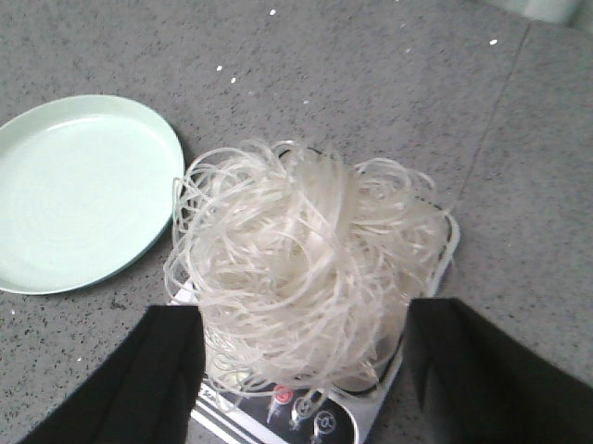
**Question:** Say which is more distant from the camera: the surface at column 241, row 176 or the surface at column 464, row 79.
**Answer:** The surface at column 464, row 79

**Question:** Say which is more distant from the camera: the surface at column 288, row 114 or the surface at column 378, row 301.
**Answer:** The surface at column 288, row 114

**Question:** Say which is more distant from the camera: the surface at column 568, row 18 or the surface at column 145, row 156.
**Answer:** The surface at column 568, row 18

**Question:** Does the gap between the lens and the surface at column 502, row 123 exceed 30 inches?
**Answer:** No

